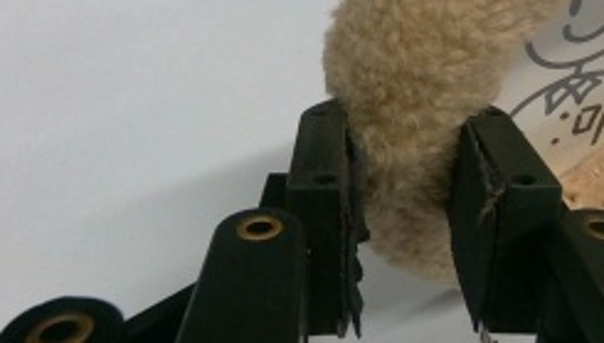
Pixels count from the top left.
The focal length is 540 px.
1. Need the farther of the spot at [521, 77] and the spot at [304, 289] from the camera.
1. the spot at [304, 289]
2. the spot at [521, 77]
2. the spot at [521, 77]
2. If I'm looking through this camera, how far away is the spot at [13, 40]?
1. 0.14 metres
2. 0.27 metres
2. 0.27 metres
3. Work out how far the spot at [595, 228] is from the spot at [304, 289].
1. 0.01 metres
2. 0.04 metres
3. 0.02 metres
2. 0.04 metres
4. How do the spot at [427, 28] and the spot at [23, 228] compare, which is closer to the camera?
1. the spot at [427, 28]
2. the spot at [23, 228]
1. the spot at [427, 28]
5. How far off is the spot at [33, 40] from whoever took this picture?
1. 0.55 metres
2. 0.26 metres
2. 0.26 metres
